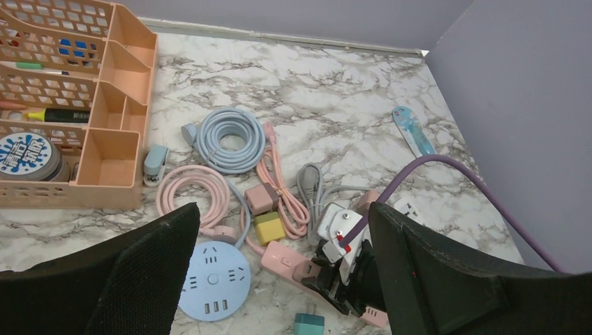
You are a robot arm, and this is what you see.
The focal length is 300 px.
To line up with the gripper, the pink power strip should be shifted sideways, as seen in the image, to the right.
Seen from the camera, the offset of the yellow cube at (268, 222) from the pink power strip at (280, 259) is 2.0 centimeters left, 5.4 centimeters up and 1.9 centimeters forward.
